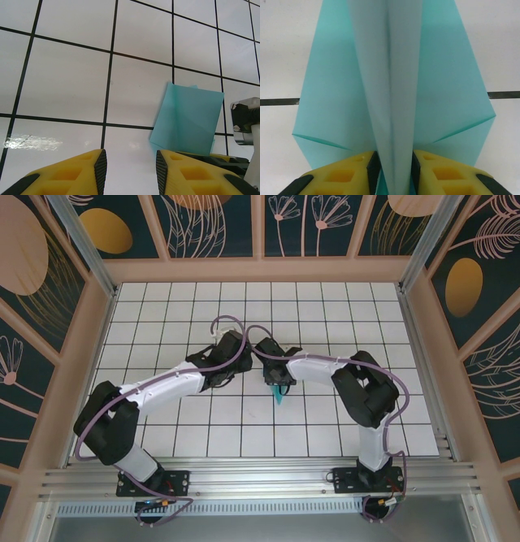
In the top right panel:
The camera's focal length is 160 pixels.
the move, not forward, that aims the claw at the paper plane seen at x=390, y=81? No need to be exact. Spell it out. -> left: zero inches, up: two inches
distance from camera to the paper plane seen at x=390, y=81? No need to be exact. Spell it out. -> three inches
